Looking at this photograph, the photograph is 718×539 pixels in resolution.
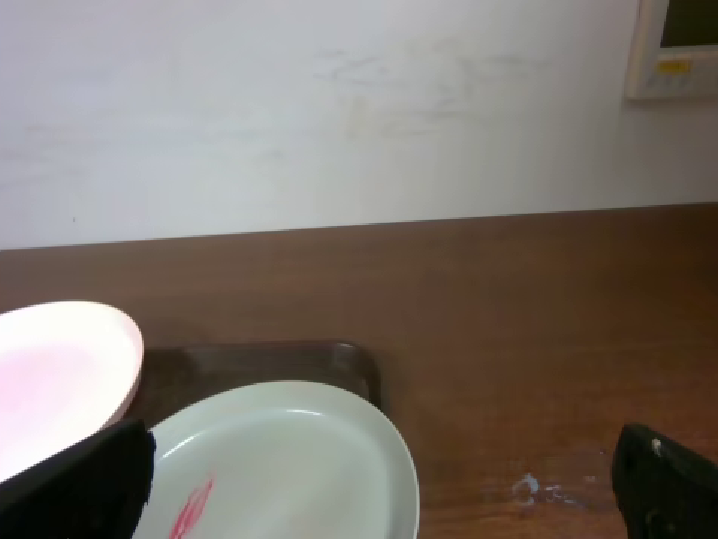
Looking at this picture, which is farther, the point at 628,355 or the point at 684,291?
the point at 684,291

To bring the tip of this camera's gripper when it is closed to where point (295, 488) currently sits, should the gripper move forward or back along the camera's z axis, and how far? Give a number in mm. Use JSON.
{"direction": "forward", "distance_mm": 193}

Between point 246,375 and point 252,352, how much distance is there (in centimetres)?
2.4

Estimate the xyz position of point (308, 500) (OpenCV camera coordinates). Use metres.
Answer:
(-0.028, 0.133, 0.280)

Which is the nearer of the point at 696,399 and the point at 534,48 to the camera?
the point at 696,399

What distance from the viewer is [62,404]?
0.357 m

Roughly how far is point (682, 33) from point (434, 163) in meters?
0.305

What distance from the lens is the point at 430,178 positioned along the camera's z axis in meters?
0.611

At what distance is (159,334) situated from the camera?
447 millimetres

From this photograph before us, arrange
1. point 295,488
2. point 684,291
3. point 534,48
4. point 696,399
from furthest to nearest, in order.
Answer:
point 534,48
point 684,291
point 696,399
point 295,488

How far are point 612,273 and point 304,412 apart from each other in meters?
0.353

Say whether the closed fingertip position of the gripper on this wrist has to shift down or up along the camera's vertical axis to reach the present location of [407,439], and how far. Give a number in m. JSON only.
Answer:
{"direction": "down", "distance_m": 0.078}

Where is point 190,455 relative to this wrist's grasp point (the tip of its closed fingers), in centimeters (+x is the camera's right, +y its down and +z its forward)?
(-10.7, 8.0, 20.8)

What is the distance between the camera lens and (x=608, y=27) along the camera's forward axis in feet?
1.734

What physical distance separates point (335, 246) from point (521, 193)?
25.2cm

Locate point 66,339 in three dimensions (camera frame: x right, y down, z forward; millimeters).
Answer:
(-235, 56, 400)

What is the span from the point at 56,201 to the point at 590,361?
627 mm

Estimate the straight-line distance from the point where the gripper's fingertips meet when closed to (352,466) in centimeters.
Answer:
21.0

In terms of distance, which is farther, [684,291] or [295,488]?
[684,291]

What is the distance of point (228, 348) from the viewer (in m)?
0.411

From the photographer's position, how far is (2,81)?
0.547 m

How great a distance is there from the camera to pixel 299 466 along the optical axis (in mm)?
302

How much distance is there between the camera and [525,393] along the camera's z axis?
13.66 inches

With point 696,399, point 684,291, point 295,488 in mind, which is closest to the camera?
point 295,488

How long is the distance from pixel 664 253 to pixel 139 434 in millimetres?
572

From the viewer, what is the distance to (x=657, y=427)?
31.0cm

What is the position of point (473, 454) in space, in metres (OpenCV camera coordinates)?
(0.073, 0.117, 0.303)
